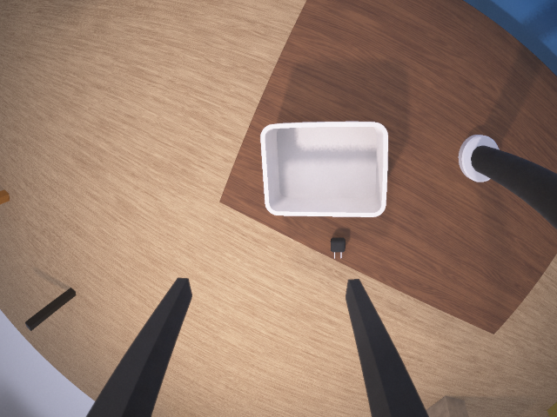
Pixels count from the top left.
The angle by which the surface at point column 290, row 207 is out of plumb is 0°.
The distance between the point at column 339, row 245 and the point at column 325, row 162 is 0.163 metres.
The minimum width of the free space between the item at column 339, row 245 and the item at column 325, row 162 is 0.076 metres.
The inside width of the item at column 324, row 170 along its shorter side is 0.136 metres.
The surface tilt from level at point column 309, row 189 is 0°.
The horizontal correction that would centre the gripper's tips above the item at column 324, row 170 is 0.018 metres.
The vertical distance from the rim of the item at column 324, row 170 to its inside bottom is 0.084 metres.
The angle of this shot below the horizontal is 68°.
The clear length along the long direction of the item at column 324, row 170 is 0.183 metres.
